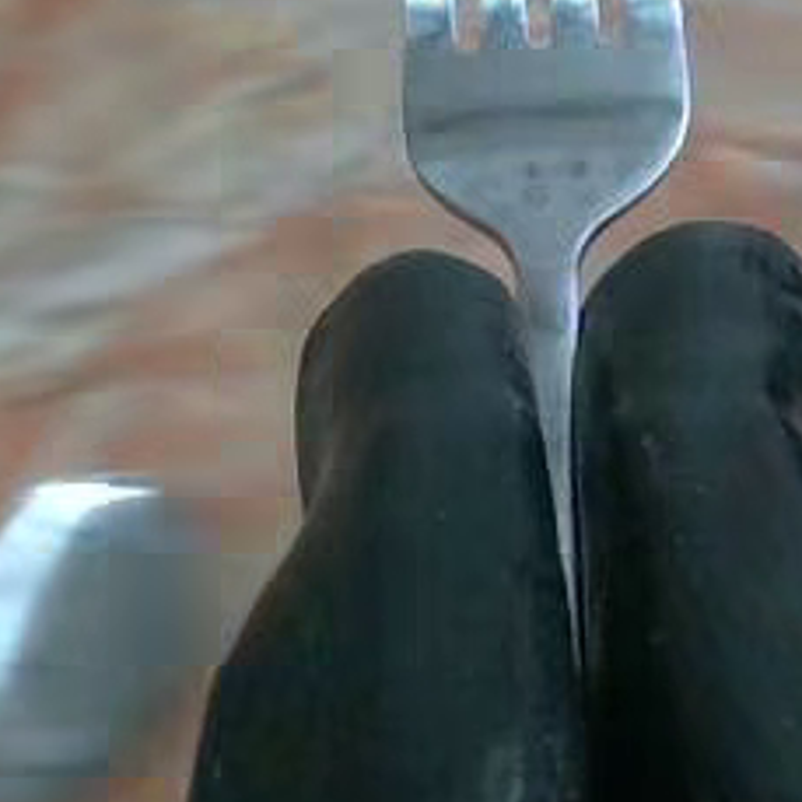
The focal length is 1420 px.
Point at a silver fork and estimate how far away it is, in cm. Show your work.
Location: (534, 134)
Edge pixels: (408, 140), (681, 136)
Span in the image = √((681 - 408)² + (140 - 136)²) = 273 px
True span ≈ 2.3 cm
Depth = focal length · true span / span in the image = 1420 · 2.3 / 273 = 12.0 cm
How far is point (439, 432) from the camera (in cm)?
7.9
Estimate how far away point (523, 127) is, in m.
0.119
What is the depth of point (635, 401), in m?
0.083
